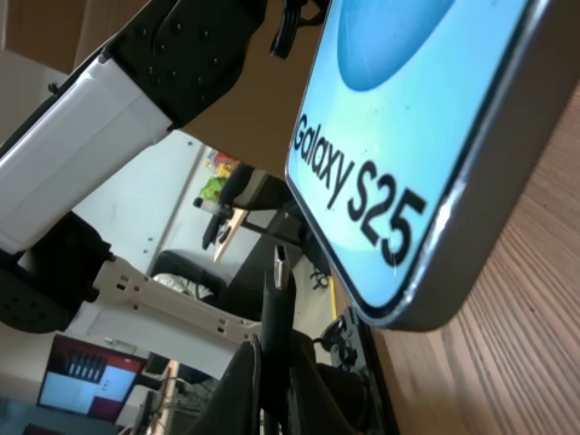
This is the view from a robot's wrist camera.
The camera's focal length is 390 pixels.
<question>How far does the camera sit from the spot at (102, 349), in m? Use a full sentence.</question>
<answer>The depth of the spot at (102, 349) is 1.666 meters.</answer>
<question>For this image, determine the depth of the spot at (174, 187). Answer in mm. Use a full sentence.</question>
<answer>In this image, the depth of the spot at (174, 187) is roughly 2791 millimeters.</answer>
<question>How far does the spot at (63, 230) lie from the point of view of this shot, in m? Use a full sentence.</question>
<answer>The camera sees the spot at (63, 230) at a depth of 0.333 meters.</answer>
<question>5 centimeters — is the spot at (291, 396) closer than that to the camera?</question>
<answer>No.</answer>
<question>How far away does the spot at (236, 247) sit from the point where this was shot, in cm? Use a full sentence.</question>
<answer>The z-distance from the camera to the spot at (236, 247) is 290.4 centimeters.</answer>
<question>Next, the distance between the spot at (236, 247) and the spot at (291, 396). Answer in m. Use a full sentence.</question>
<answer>The straight-line distance between the spot at (236, 247) and the spot at (291, 396) is 2.872 meters.</answer>
